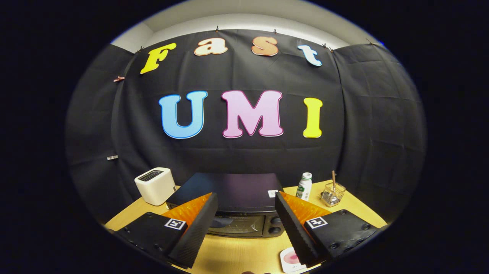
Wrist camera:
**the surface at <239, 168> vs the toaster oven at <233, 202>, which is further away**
The surface at <239, 168>.

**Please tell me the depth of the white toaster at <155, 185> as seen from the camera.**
Approx. 412 millimeters.

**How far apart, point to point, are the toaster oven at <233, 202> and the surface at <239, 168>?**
Approx. 480 millimeters.

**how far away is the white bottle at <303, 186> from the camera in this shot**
Approx. 418 millimeters.

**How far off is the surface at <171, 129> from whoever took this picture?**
Approx. 670 millimeters.

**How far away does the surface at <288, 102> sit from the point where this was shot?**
Approx. 735 millimeters.

